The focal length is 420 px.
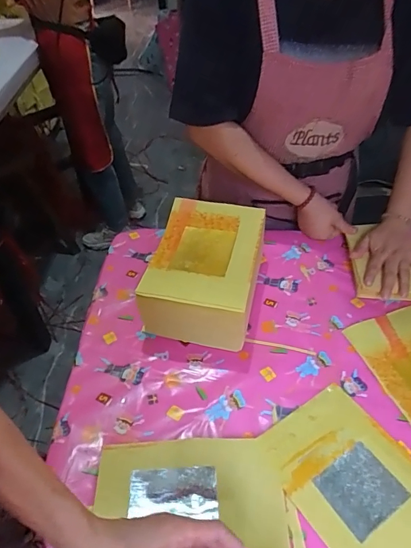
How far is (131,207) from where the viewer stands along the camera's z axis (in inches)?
83.41

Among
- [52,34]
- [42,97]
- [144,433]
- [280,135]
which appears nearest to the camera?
[144,433]

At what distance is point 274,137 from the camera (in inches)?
29.84

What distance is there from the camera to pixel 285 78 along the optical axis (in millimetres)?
689

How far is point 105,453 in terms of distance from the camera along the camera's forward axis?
1.817ft

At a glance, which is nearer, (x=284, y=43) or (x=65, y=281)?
(x=284, y=43)

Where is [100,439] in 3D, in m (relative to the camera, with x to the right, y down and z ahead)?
(-0.142, 0.223, 0.574)

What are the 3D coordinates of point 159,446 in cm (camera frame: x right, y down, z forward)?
(-6.0, 22.5, 55.6)

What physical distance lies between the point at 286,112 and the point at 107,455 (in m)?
0.597

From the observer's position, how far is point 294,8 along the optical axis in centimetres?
80.2

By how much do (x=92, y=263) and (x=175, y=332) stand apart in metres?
1.339

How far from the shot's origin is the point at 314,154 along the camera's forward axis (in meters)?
0.802

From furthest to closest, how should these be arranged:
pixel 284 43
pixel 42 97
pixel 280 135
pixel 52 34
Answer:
pixel 42 97, pixel 52 34, pixel 280 135, pixel 284 43

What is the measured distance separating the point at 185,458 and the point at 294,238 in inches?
18.27

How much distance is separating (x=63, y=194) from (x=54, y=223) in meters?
0.134

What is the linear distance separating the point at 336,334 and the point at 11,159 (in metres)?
1.622

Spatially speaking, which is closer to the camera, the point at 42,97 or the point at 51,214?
the point at 51,214

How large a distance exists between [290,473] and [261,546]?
0.291ft

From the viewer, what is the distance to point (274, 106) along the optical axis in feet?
2.357

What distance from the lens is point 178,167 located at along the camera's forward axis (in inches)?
94.36

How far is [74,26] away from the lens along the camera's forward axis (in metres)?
1.423

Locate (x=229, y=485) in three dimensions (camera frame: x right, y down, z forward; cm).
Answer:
(2.9, 26.0, 52.4)

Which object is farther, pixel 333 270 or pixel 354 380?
pixel 333 270
